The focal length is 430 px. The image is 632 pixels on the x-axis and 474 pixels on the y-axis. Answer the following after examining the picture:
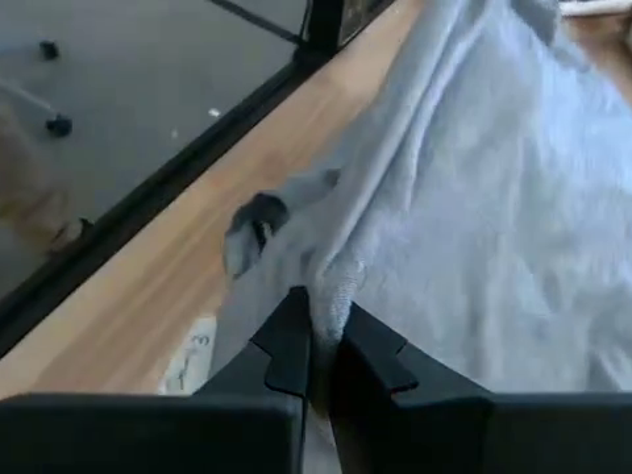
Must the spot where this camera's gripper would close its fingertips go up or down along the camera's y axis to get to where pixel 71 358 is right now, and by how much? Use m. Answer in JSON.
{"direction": "down", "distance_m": 0.032}

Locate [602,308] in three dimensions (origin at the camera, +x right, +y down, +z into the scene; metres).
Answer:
(0.140, 0.035, 0.221)

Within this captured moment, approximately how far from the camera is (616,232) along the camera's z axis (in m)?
0.24

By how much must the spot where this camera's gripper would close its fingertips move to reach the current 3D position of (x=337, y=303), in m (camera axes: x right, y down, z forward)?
(0.003, -0.004, -0.017)

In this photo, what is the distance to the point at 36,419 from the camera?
3.2cm

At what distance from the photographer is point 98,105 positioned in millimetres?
1360

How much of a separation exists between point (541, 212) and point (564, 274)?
34 millimetres

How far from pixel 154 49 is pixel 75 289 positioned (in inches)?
66.13

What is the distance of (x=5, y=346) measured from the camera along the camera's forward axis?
0.16 metres

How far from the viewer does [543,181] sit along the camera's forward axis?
0.788 feet

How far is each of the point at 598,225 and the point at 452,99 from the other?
106 millimetres

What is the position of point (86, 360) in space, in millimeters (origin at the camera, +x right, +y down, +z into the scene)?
(-95, 51, 170)

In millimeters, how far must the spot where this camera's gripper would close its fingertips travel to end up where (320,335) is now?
21

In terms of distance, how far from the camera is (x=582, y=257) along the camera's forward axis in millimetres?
231

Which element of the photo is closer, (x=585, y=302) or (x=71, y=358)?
(x=71, y=358)

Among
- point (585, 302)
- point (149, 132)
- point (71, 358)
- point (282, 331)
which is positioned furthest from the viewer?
point (149, 132)

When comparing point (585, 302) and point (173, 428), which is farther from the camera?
point (585, 302)

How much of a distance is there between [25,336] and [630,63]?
535 mm

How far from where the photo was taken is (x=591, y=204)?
0.812ft

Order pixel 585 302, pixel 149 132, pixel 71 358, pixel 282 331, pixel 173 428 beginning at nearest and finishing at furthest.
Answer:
pixel 173 428, pixel 282 331, pixel 71 358, pixel 585 302, pixel 149 132

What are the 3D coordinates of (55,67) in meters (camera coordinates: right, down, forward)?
(-0.906, -0.590, 1.418)

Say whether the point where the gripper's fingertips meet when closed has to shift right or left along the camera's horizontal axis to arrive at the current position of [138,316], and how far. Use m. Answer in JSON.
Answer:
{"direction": "left", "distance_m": 0.081}

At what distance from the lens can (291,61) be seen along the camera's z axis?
0.32 meters

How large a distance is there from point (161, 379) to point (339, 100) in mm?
220

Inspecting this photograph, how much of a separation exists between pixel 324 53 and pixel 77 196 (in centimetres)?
104.4

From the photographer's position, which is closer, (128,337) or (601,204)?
(128,337)

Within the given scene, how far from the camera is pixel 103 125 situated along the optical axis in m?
1.31
